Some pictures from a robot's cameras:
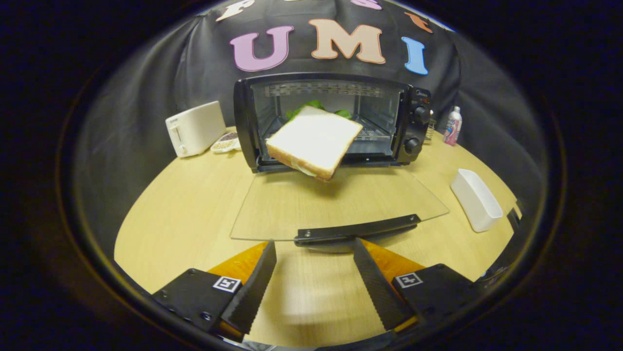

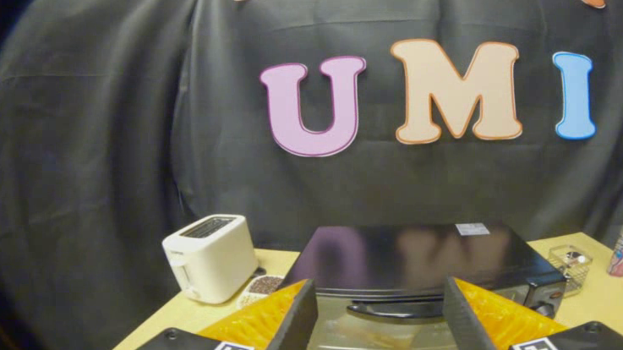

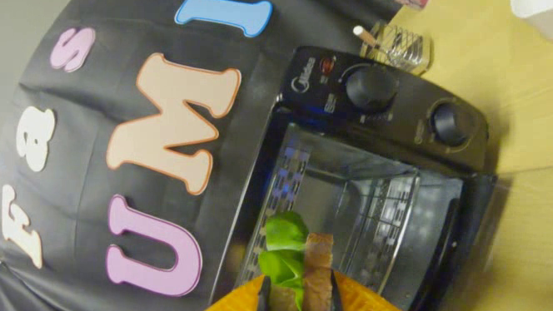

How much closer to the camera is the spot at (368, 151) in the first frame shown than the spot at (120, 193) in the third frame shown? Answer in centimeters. 36.1 cm
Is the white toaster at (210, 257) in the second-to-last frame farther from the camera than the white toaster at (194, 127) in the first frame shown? yes
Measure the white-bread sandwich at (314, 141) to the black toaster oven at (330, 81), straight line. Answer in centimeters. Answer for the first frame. 11.1 cm
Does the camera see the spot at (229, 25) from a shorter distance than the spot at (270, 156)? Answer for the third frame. no
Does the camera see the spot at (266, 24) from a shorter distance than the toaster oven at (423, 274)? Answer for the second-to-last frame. no
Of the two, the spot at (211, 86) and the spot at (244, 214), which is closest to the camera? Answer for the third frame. the spot at (244, 214)
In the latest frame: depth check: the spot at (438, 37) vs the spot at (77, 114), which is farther the spot at (77, 114)
